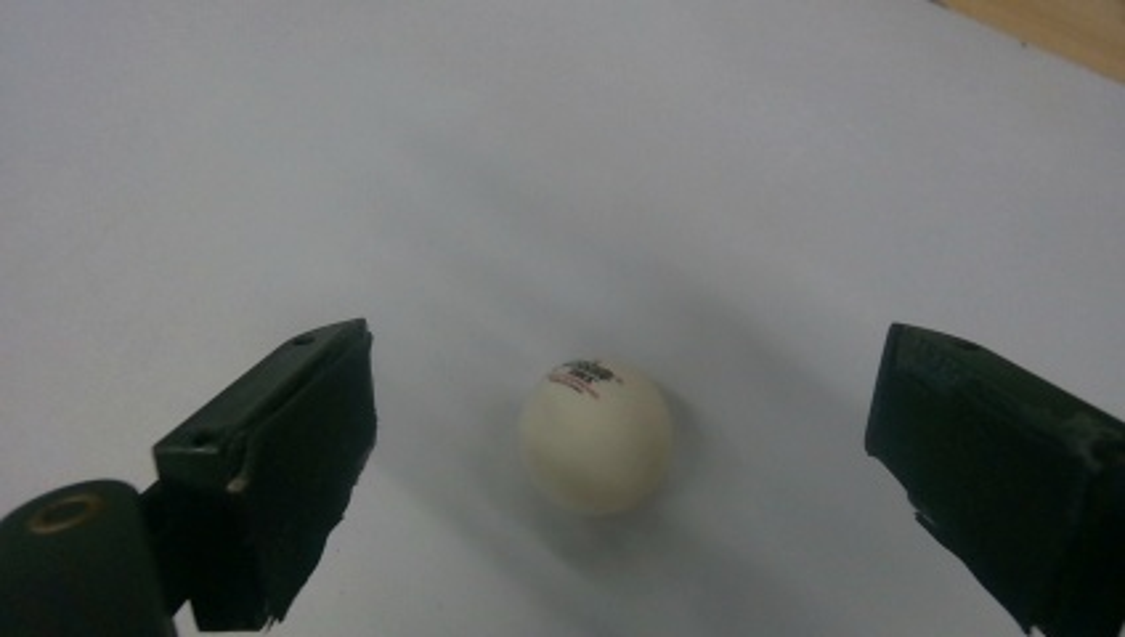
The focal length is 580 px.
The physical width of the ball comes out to 4 cm.
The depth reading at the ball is 14 cm.
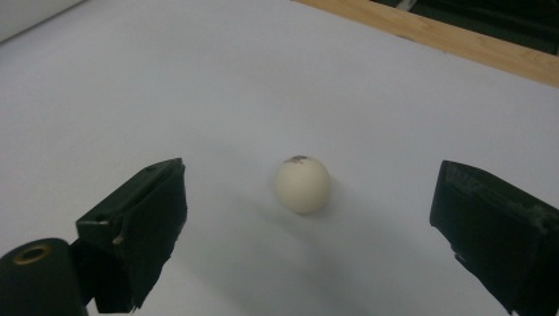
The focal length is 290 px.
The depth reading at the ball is 19 cm.
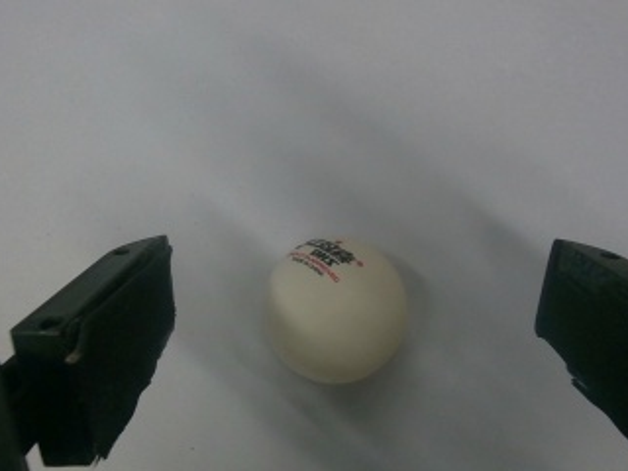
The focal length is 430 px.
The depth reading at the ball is 10 cm.
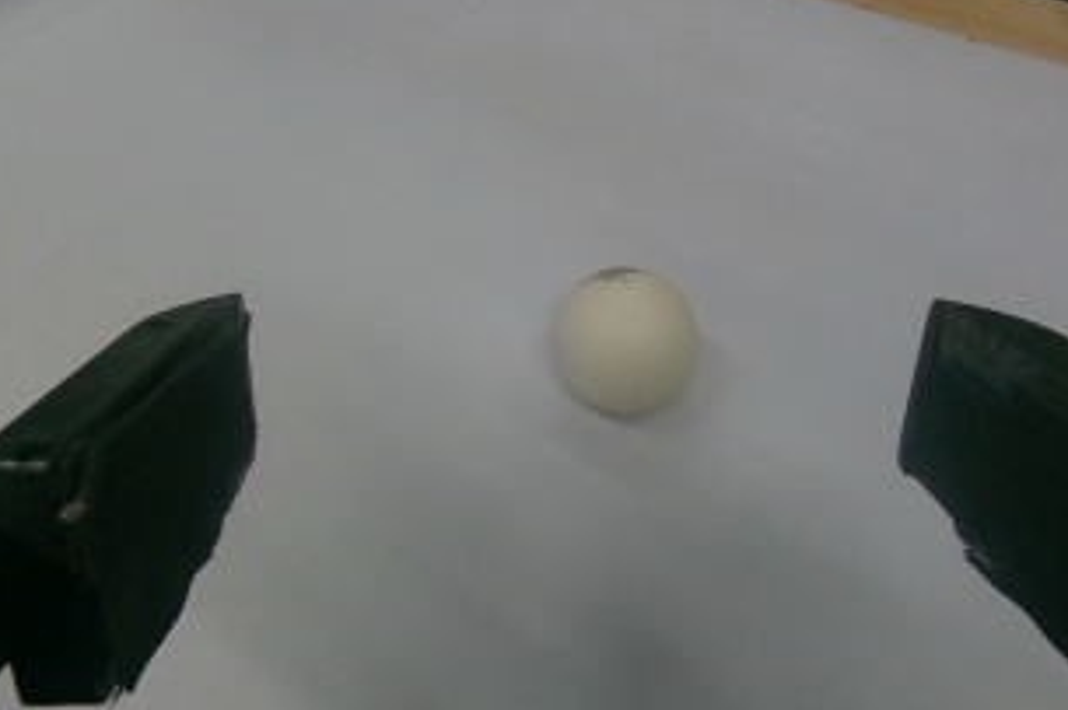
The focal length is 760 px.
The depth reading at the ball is 20 cm.
